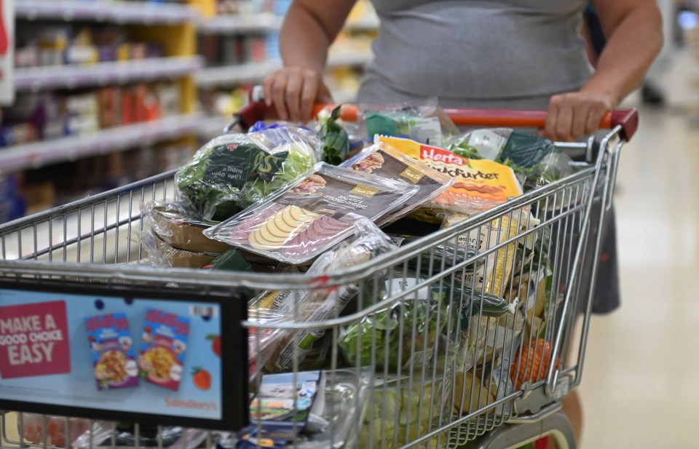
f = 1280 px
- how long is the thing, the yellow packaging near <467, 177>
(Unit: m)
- About 0.19 m, I think.
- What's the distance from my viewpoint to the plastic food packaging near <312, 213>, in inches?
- The depth is 58 in.
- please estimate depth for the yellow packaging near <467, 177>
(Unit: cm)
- It's about 162 cm away.
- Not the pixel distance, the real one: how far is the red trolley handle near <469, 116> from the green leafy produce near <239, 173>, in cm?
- Around 42 cm.
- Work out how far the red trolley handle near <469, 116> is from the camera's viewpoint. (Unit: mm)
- I'd estimate 1845 mm.
